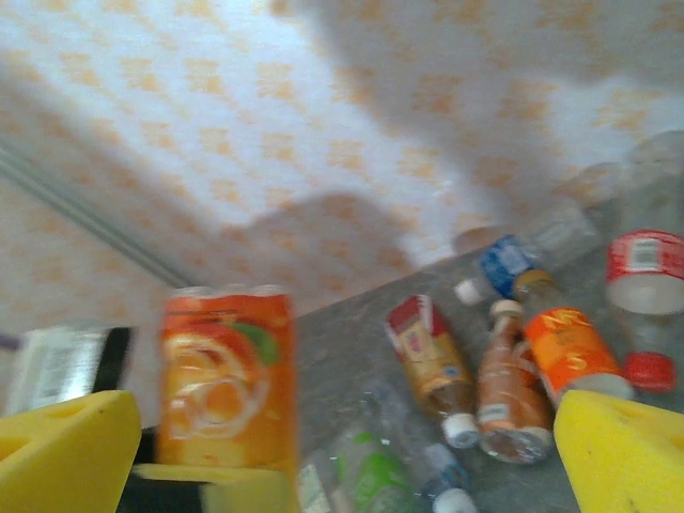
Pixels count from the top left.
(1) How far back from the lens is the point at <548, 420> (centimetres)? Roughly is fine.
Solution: 34 centimetres from the camera.
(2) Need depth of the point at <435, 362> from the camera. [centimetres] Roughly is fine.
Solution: Close to 43 centimetres.
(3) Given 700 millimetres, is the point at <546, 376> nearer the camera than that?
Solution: yes
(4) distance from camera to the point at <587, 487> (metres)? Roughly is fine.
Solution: Roughly 0.08 metres from the viewpoint.
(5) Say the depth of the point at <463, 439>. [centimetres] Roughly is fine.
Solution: Its depth is about 39 centimetres.
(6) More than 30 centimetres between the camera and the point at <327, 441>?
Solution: yes
